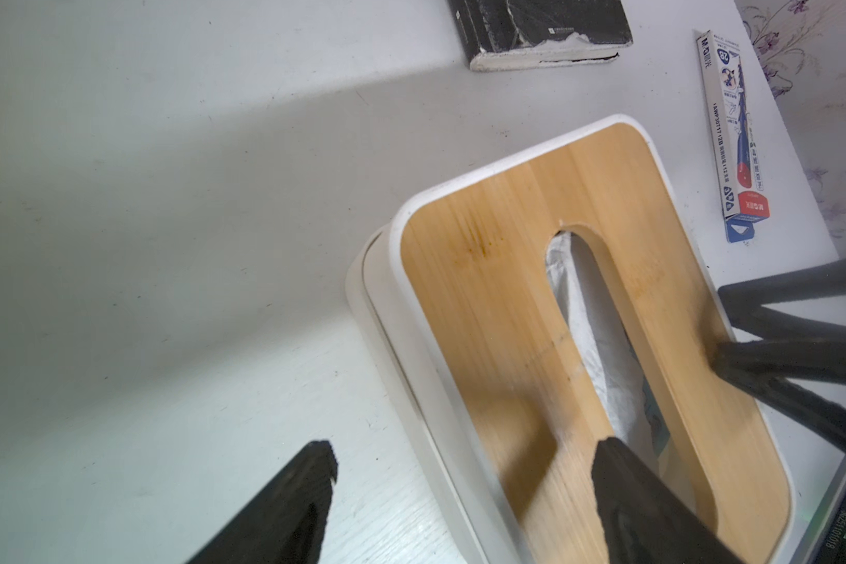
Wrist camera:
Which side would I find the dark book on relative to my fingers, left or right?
right

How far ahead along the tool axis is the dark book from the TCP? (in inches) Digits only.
9.4

